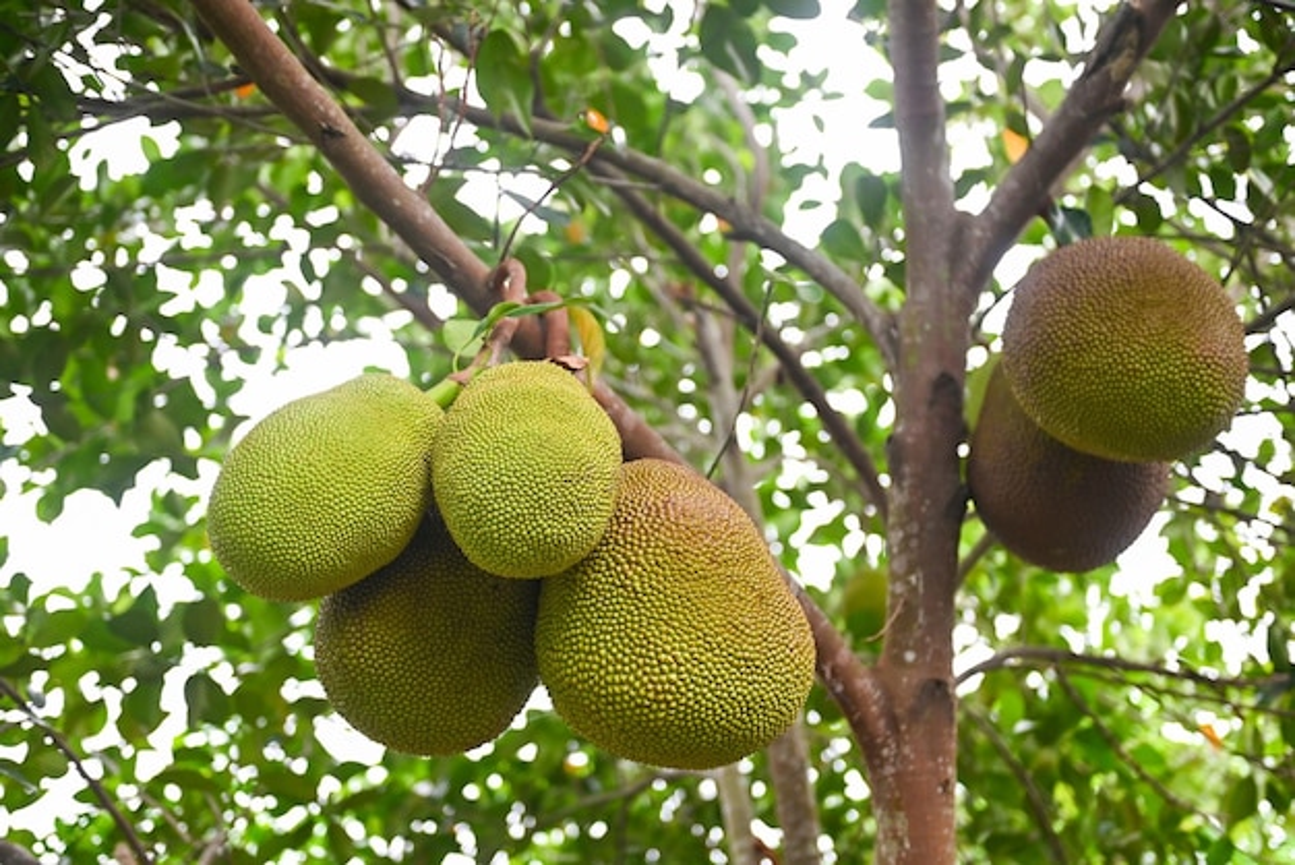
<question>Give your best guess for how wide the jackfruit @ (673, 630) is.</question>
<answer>~0.25 m</answer>
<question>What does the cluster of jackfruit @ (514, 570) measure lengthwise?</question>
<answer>~0.59 m</answer>
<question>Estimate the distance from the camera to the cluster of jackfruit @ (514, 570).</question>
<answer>~1.85 m</answer>
